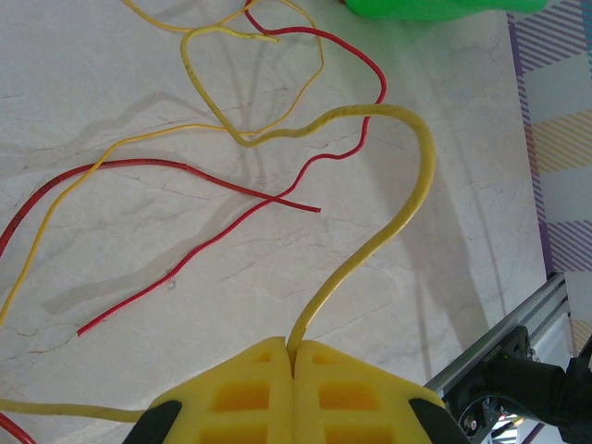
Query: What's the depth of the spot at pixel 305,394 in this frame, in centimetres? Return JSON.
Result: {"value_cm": 6.5}
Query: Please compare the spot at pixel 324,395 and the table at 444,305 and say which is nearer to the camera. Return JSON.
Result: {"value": "spot at pixel 324,395"}
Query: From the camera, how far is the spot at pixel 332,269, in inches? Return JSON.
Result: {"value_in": 11.2}
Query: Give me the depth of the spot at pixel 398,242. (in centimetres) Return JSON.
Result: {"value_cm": 33.8}
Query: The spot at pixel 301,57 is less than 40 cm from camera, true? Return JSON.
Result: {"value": true}
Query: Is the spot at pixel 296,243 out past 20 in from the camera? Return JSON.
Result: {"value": false}
